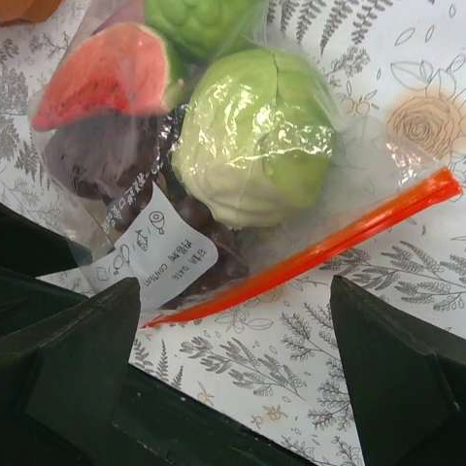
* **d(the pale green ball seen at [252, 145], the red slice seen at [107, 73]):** 12.2 cm
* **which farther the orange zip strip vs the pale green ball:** the orange zip strip
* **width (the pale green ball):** 7.7 cm
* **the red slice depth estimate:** 23.8 cm
